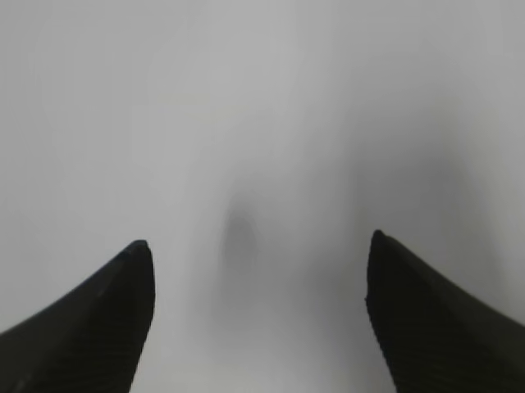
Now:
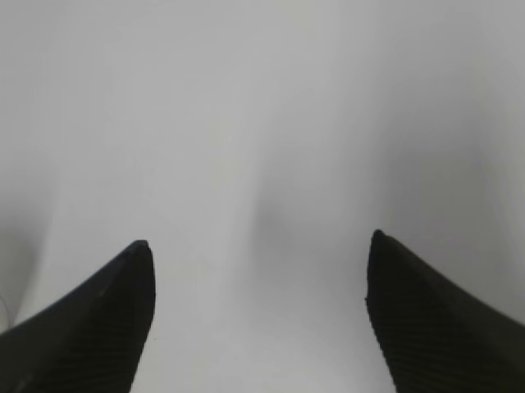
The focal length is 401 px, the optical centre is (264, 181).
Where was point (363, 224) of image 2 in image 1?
[326, 155]
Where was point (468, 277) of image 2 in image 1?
[436, 202]
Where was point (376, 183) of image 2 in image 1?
[339, 112]
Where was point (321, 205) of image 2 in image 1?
[282, 137]
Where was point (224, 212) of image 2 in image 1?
[176, 150]
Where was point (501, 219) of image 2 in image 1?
[470, 142]
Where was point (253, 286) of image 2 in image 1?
[208, 226]
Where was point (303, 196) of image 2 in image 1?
[261, 128]
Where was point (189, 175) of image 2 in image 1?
[136, 113]
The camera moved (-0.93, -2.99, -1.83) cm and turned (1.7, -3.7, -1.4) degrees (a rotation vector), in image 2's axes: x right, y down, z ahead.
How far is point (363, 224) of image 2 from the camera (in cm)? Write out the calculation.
In image 1: (326, 155)
Lens distortion: small
With the camera's turn undone = (326, 155) rotated by (-1.7, 3.7, 1.4) degrees = (353, 169)
Parallax in y = 169 - 224 = -55 px
Pixels from centre = 169 - 181 = -12 px
Depth = (focal length * move down - pixels from centre * move ahead) / parallax = (401 * (-2.99) - (-12) * (-1.83)) / (-55) = (-1198.99 - 21.96) / (-55) = -1220.95 / (-55) = 22.2 cm
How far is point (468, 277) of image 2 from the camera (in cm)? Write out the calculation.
In image 1: (436, 202)
Lens distortion: small
With the camera's turn undone = (436, 202) rotated by (-1.7, 3.7, 1.4) degrees = (467, 219)
Parallax in y = 219 - 277 = -58 px
Pixels from centre = 219 - 181 = 38 px
Depth = (focal length * move down - pixels from centre * move ahead) / parallax = (401 * (-2.99) - 38 * (-1.83)) / (-58) = (-1198.99 - (-69.54)) / (-58) = -1129.45 / (-58) = 19.5 cm
